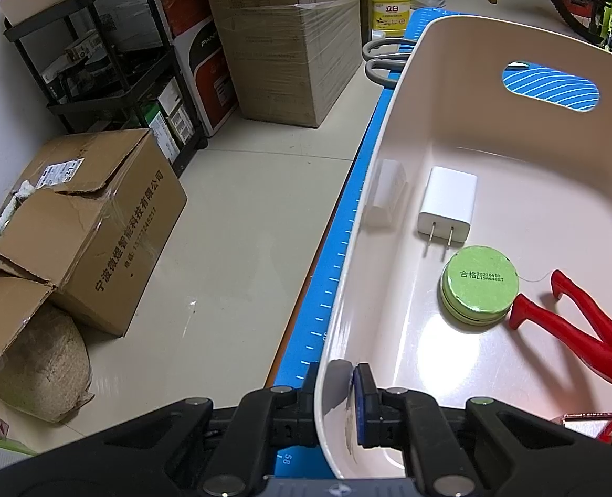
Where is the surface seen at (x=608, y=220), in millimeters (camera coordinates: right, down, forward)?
(242, -28, 247)

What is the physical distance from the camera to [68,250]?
2.010 feet

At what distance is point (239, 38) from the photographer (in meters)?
0.859

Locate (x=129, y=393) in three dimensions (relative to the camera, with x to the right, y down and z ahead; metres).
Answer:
(-0.366, 0.287, 0.703)

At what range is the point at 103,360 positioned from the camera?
747mm

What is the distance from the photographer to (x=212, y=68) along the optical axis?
956mm

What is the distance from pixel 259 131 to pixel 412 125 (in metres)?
0.905

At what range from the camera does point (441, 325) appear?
8.85 inches

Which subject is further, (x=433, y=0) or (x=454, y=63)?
(x=433, y=0)

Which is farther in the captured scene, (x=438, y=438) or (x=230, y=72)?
(x=230, y=72)

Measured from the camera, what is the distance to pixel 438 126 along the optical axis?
11.33 inches

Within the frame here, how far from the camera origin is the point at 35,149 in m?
0.832

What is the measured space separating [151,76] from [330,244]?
29.44 inches

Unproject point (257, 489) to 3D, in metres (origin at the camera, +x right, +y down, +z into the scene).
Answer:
(-0.009, 0.041, 0.057)

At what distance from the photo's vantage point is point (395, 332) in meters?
0.223

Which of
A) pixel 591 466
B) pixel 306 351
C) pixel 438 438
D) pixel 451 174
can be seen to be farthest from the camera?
pixel 451 174

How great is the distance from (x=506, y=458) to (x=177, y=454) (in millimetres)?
62

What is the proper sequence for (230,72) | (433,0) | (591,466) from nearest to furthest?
1. (591,466)
2. (230,72)
3. (433,0)

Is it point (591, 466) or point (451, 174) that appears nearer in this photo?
point (591, 466)

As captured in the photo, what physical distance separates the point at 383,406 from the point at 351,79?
3.919 feet

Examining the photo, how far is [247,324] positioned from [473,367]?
59.5 centimetres

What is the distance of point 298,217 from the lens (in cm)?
88.1

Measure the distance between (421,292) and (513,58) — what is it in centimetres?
18.6
